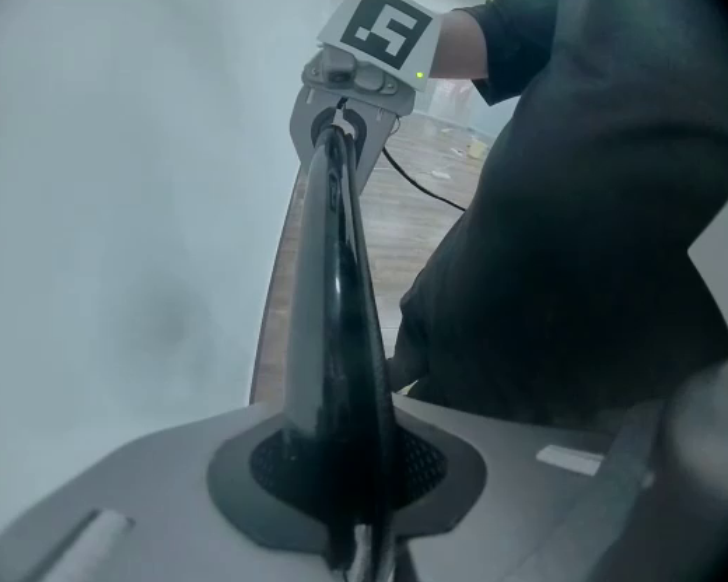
1. I need to know which of the surface at (x=310, y=139) and the surface at (x=391, y=178) is farther from the camera.
The surface at (x=391, y=178)
2. I need to know which is nearer the camera, the surface at (x=249, y=347) or the surface at (x=388, y=272).
The surface at (x=249, y=347)
3. At what distance from the camera does the surface at (x=199, y=137) appear?
32.1 cm
4. From the camera, how far is the surface at (x=370, y=224)?
157.7 cm
5. Depth to the surface at (x=219, y=395), please.
53.2 cm
